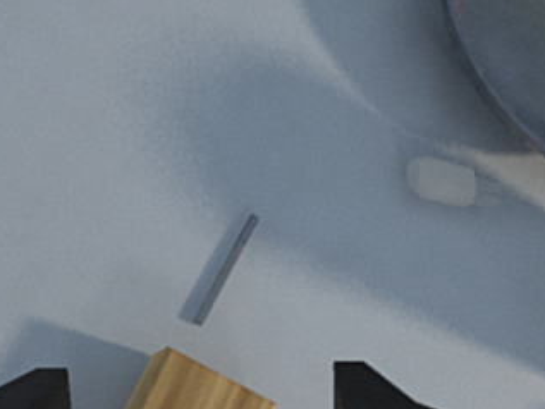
The depth of point (239, 136) is 257 mm.
The plug at (451, 183) lies at a distance from point (220, 225) of about 100 mm.
Relative to point (220, 225), point (513, 303) is further back by 44 mm.
The plug at (451, 183) sits 276 mm from the camera.
Looking through the camera, point (298, 141) is about 267 mm away.
